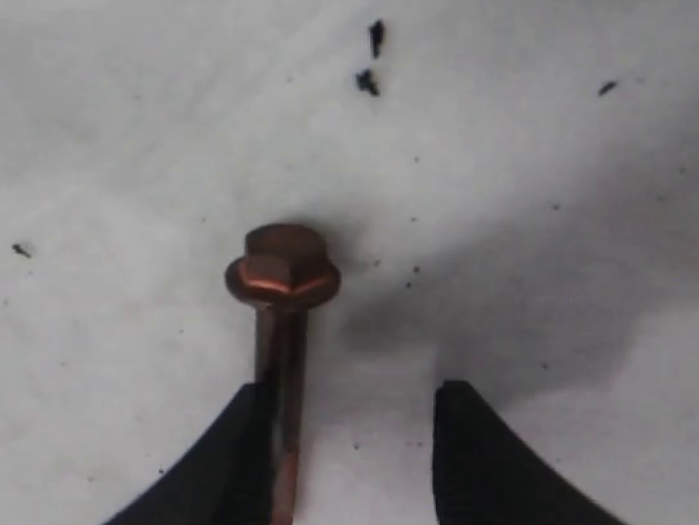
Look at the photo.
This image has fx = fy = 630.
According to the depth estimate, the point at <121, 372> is 141 millimetres from the camera.
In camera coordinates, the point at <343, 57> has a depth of 109 millimetres.
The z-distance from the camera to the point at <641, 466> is 125 millimetres.
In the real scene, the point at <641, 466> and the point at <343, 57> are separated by 96 millimetres, point to point.
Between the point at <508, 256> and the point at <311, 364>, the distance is 46 millimetres.
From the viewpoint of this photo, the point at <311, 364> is 131 millimetres away.
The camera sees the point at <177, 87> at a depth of 116 millimetres.
